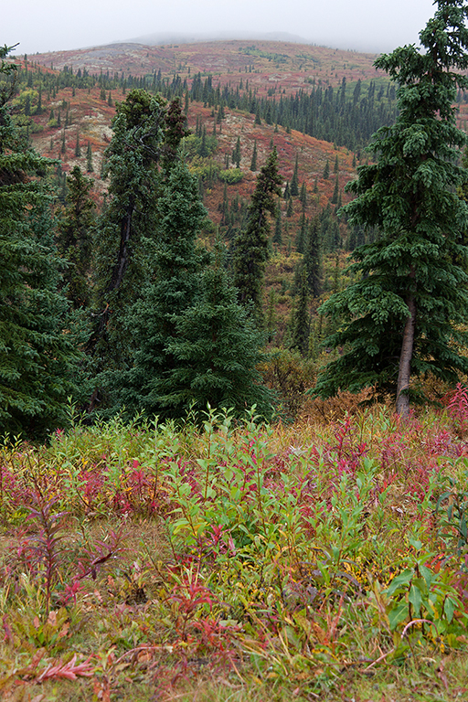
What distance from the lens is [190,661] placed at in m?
2.23

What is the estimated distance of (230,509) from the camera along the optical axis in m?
3.20

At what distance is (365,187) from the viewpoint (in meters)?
9.49

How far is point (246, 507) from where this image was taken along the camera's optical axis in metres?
3.33

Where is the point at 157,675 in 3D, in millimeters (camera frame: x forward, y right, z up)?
(2100, -396, -1681)

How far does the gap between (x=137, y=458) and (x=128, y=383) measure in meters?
10.0

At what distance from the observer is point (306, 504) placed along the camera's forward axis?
11.1 ft

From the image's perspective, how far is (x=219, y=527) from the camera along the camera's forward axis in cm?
283

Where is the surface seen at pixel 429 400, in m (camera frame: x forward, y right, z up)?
(8.94, 4.31, -1.10)

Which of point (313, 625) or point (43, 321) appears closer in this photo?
point (313, 625)

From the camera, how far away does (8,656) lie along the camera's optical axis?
7.09ft

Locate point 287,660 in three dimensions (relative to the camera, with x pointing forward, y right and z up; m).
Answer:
(2.12, 0.28, -1.62)

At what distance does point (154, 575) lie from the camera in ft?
9.83

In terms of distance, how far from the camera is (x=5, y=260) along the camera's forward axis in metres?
9.28

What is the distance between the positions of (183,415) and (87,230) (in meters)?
16.5

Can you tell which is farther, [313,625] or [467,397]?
[467,397]

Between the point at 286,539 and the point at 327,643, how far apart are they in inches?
31.5

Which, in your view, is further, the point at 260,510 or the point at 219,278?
the point at 219,278

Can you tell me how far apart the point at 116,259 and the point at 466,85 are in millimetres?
13176

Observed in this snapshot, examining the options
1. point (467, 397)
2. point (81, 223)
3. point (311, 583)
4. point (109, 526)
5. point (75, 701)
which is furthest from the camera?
point (81, 223)

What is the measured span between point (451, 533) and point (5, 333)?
925 centimetres

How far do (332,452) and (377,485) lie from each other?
95 cm

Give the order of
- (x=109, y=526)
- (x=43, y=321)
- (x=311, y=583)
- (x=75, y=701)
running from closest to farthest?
(x=75, y=701), (x=311, y=583), (x=109, y=526), (x=43, y=321)
